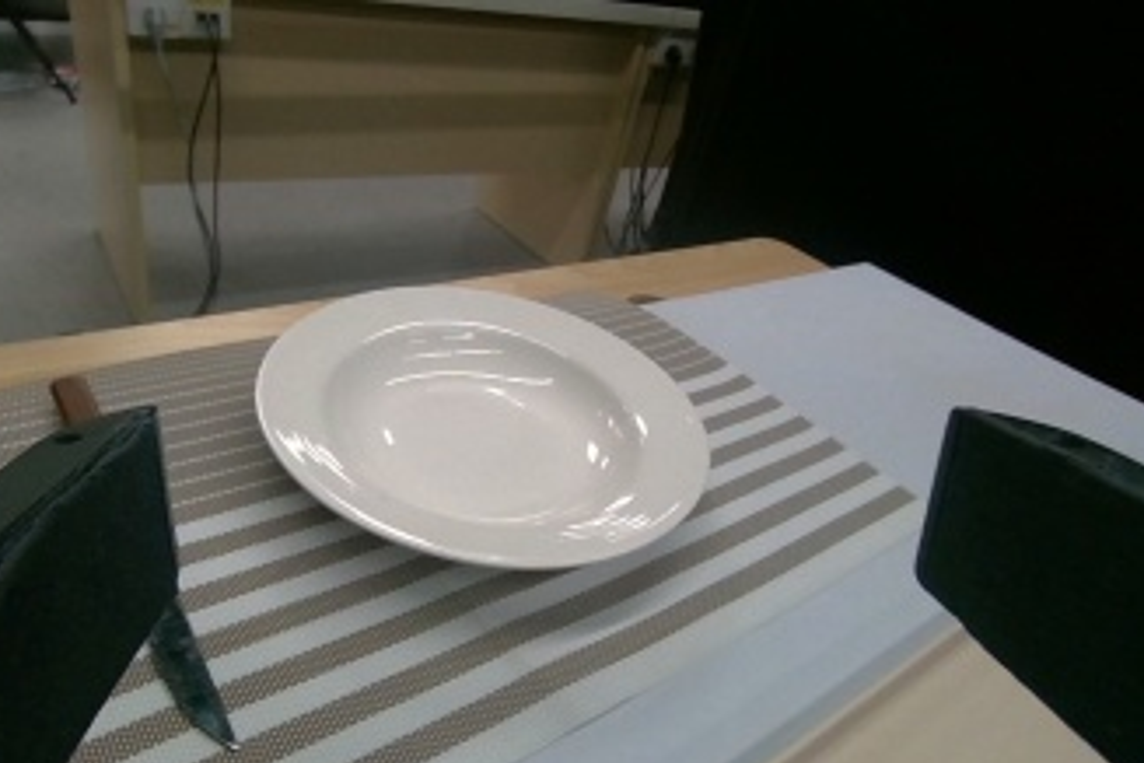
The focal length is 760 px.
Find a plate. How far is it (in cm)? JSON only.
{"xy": [484, 421], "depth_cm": 39.2}
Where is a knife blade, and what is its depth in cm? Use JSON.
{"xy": [194, 673], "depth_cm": 25.8}
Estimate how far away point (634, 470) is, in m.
0.35
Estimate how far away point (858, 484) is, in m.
0.41
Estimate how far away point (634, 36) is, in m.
1.78
